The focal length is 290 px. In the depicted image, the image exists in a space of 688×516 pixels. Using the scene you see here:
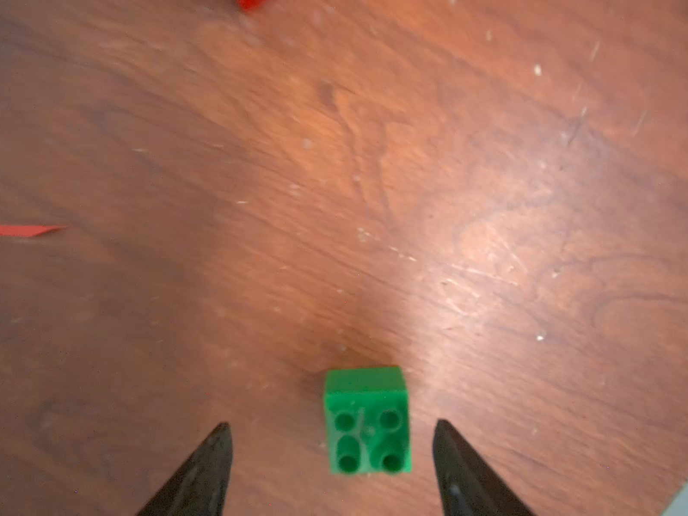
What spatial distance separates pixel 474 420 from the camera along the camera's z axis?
128 millimetres

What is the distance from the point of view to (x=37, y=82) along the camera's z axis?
0.118 m

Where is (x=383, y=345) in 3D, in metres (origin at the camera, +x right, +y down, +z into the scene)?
(0.017, 0.036, 0.125)

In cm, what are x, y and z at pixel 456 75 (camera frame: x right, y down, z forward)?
(4.2, -6.4, 11.1)

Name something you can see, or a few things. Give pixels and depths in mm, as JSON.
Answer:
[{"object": "small dark green square brick", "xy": [368, 422], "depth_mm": 105}]

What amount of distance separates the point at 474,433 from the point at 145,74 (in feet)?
0.651

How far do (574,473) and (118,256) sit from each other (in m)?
0.222

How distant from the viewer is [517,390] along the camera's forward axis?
0.125 metres

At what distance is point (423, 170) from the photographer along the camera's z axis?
116mm

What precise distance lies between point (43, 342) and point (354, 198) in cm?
16.1

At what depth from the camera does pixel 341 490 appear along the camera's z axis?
135 mm

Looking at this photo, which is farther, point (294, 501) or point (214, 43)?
point (294, 501)

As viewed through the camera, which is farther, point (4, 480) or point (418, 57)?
point (4, 480)

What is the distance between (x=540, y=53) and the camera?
0.109 m

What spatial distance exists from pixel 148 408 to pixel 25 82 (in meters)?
0.143

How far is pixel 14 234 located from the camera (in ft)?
0.416

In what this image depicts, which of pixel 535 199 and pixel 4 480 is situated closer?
pixel 535 199

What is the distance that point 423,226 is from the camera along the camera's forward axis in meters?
0.118
